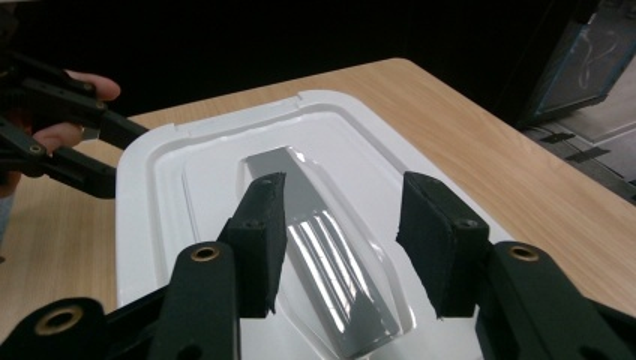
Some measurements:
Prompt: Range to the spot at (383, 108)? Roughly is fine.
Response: Approximately 0.48 metres.

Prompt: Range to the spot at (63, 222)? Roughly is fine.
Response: Approximately 0.33 metres.

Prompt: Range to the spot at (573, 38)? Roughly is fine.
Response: Approximately 1.18 metres.

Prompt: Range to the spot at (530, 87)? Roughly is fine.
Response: Approximately 1.22 metres.

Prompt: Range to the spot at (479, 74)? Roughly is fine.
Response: Approximately 1.30 metres.

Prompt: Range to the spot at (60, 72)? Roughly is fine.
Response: Approximately 0.23 metres.

